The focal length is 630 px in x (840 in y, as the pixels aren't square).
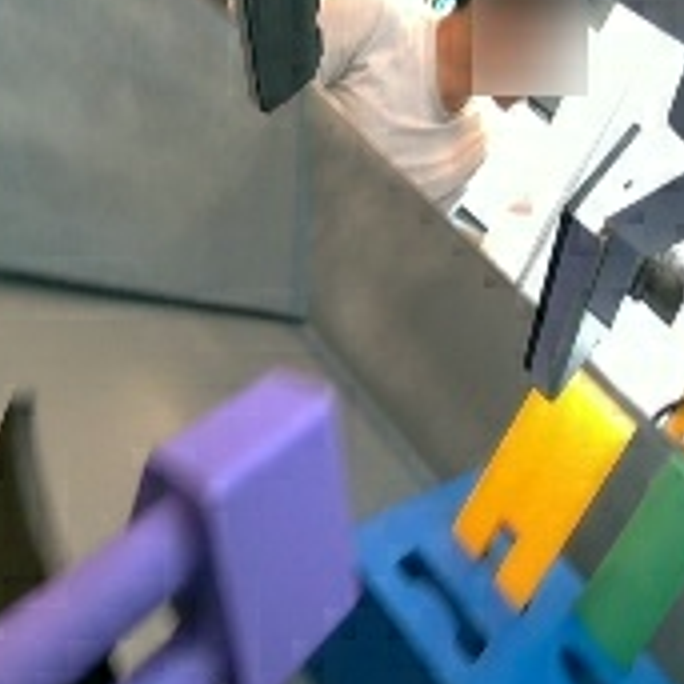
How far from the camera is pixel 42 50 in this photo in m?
0.395

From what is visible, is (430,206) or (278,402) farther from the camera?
(430,206)

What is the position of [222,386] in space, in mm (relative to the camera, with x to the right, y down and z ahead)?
(-83, 23, 439)

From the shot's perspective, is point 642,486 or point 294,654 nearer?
point 294,654

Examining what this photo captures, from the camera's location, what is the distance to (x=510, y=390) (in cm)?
54.9

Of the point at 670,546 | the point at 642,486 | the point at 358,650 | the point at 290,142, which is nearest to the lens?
the point at 358,650

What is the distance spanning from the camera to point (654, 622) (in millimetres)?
382

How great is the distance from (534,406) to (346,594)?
0.207 meters

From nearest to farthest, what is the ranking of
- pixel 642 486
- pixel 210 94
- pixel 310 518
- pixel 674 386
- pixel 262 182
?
pixel 310 518 < pixel 642 486 < pixel 210 94 < pixel 262 182 < pixel 674 386

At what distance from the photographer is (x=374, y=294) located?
0.614 m

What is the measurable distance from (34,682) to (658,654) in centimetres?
48.5

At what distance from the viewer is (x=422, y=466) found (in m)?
0.563

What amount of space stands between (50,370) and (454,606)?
23.1cm

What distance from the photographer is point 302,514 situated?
164 millimetres

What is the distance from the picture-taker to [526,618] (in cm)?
35.5

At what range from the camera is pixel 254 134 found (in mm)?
585

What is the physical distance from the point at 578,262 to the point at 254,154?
49.5 centimetres

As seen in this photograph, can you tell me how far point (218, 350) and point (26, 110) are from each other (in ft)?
0.566

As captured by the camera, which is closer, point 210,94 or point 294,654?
point 294,654

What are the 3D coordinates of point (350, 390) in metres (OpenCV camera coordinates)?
(0.008, 0.033, 0.583)

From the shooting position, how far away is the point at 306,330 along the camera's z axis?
2.030ft

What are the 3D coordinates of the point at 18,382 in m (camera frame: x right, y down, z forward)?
(-0.159, 0.015, 0.315)

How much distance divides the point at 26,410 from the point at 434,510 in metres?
0.252
